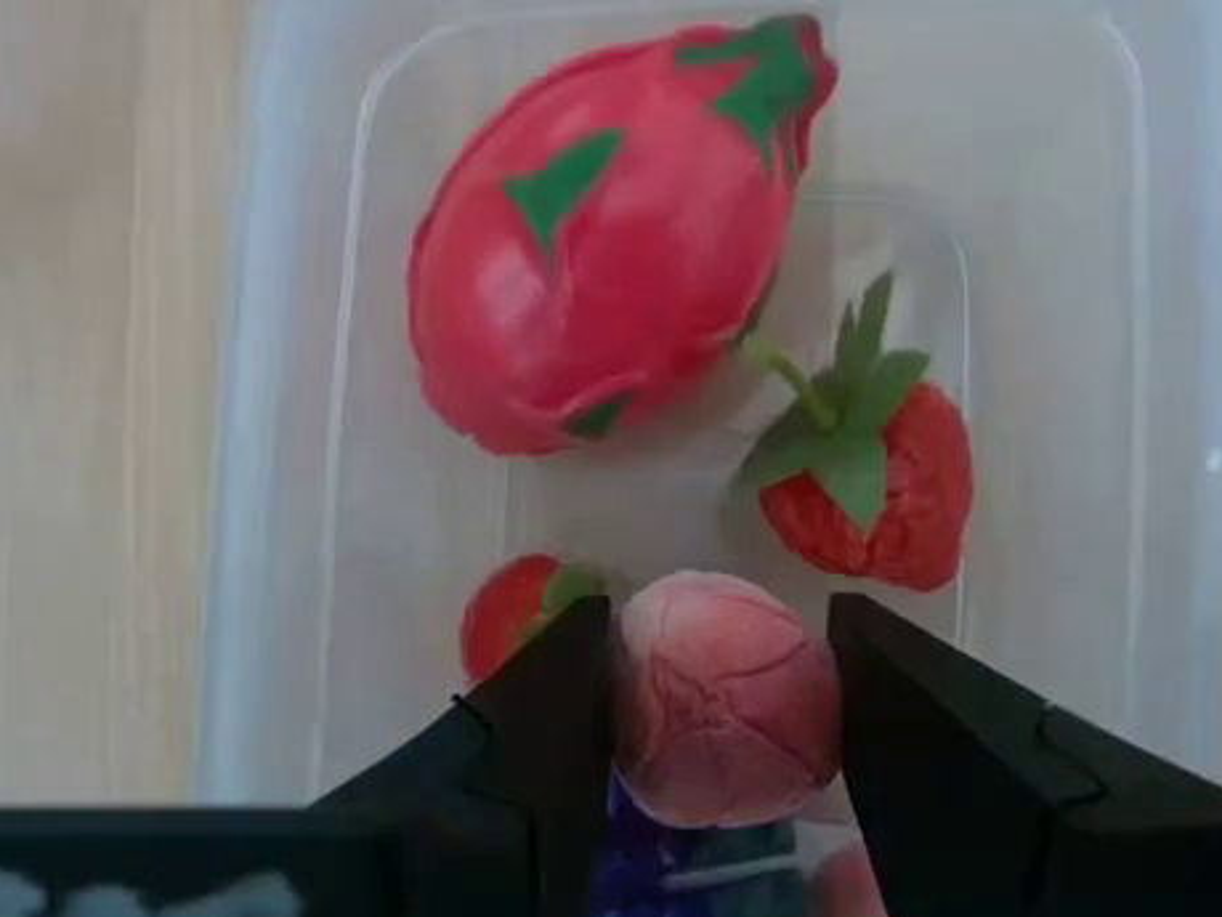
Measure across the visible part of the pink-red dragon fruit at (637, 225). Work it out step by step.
Actual size ≈ 4.5 cm
Edges: (477, 134), (760, 296)
Apparent size = √((760 − 477)² + (296 − 134)²) = 326 px
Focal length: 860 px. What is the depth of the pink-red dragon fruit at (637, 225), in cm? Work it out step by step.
Depth = focal length × actual size ÷ apparent size = 860 × 4.5 ÷ 326 = 11.9 cm
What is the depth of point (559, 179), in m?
0.110
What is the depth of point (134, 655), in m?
0.170
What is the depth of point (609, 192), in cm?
10.9
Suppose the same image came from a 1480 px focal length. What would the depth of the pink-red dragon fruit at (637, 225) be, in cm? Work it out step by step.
Depth = focal length × actual size ÷ apparent size = 1480 × 4.5 ÷ 326 = 20.4 cm
